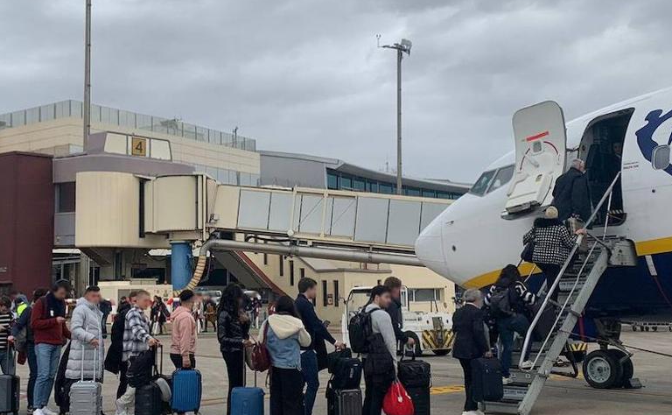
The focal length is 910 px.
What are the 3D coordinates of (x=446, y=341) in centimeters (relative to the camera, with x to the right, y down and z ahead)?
(282, 341, 2363)

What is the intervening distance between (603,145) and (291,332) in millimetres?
6731

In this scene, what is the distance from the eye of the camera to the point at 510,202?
561 inches

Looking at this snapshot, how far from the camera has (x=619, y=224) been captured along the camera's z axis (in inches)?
533

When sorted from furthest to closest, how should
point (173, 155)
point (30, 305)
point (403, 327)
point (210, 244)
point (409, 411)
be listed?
point (173, 155)
point (210, 244)
point (403, 327)
point (30, 305)
point (409, 411)

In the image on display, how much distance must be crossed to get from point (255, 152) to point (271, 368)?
56.8 metres

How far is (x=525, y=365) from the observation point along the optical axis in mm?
12857

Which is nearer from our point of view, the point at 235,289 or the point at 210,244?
the point at 235,289

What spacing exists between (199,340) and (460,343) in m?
20.4

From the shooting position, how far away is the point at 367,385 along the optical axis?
415 inches

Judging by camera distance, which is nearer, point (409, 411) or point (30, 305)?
point (409, 411)

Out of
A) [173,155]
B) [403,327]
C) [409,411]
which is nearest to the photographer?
[409,411]

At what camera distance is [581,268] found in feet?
43.8

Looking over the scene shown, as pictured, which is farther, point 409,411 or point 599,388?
point 599,388

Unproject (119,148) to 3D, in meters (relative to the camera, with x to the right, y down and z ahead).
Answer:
(-10.25, -2.79, 42.30)

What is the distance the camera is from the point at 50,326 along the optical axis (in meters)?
12.3

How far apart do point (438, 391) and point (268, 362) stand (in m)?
5.90

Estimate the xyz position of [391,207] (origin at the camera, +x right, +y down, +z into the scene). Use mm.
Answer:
(2192, 10, 36270)

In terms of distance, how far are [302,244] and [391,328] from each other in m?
25.3

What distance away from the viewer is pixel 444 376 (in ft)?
60.5

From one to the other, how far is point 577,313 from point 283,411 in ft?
15.8

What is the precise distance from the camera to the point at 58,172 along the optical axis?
133 ft

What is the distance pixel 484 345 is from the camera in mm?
12046
